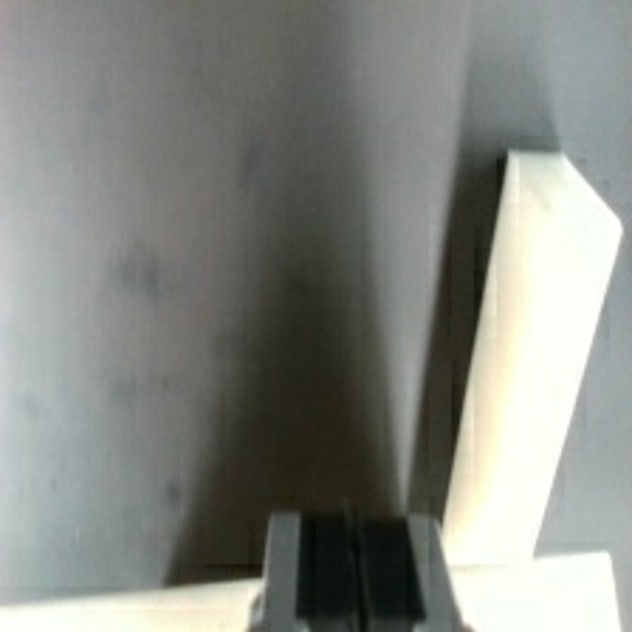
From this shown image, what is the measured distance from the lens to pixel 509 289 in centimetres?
15.1

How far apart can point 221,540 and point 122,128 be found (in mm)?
107

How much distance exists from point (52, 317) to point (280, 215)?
0.263 ft

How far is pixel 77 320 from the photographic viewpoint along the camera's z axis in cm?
15.3

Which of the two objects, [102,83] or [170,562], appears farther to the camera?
[170,562]

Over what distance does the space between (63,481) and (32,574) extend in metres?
0.036

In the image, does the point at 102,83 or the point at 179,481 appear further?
the point at 179,481

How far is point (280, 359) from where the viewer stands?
0.168m

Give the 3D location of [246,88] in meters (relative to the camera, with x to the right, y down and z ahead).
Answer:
(-0.022, -0.038, 0.135)

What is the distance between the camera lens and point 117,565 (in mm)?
192

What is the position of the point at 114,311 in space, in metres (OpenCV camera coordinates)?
(-0.071, 0.000, 0.154)

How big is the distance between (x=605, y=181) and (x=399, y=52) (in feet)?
0.271

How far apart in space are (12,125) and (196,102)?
53mm

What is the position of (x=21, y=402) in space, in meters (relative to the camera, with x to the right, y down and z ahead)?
(-0.108, 0.018, 0.161)

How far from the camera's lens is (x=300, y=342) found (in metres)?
0.166

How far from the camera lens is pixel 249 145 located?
0.462ft

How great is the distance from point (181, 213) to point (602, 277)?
13.1cm

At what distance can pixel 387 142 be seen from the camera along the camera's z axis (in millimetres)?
145

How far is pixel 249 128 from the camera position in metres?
0.139

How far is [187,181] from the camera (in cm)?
14.2
